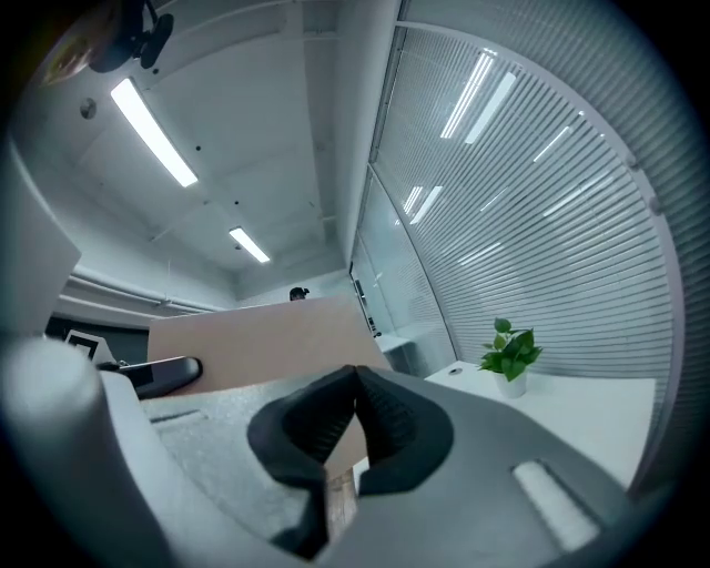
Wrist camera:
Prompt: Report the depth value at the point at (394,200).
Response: 120.8 cm

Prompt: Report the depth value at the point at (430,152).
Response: 69.3 cm

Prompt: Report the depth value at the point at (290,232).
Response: 372.4 cm

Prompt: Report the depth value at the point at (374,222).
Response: 177.1 cm

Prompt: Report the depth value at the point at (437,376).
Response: 68.9 cm

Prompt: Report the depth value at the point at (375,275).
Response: 228.6 cm

